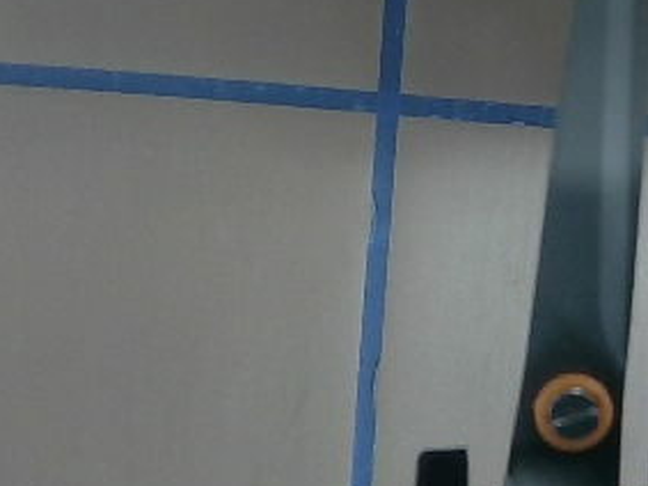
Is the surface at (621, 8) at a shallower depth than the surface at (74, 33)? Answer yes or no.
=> Yes
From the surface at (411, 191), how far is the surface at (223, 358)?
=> 119mm
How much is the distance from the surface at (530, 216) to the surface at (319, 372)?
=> 124mm
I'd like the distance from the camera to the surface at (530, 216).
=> 485mm
